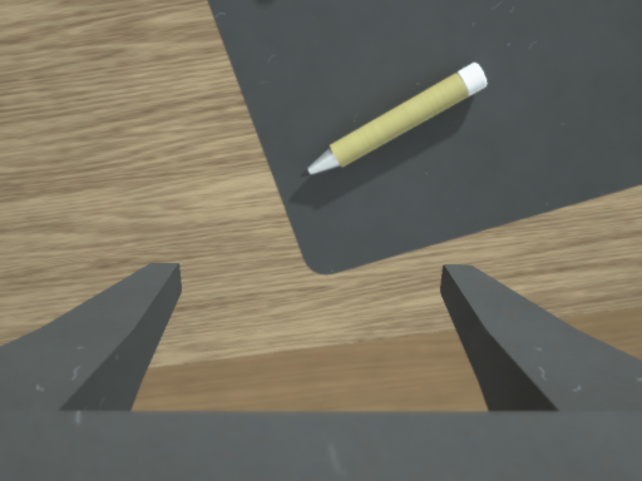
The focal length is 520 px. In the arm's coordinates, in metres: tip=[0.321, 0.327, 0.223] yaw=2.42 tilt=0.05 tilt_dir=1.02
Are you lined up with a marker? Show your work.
Marker: at (400, 119)
Going straight down, the gripper lands at: (309, 116)
Offset right in the image ≈ 0.058 m
Offset up in the image ≈ 0.002 m
Image right, in the arm's axes = (cos(yaw), sin(yaw)) = (cos(2.42), sin(2.42)) = (-0.751, 0.661)
Image up, in the arm's axes = (-sin(yaw), cos(yaw)) = (-0.661, -0.751)
Move = offset right × image right + offset up × image up = 0.058 × (-0.751, 0.661) + 0.002 × (-0.661, -0.751) = (-0.045, 0.037) m
Target = tip + move = (0.321, 0.327) + (-0.045, 0.037) = (0.276, 0.364) m
Length of the move = √((-0.045)² + 0.037²) = 0.058 m
Lined up (within 0.02 m)? 0.058 ≥ 0.02, so no
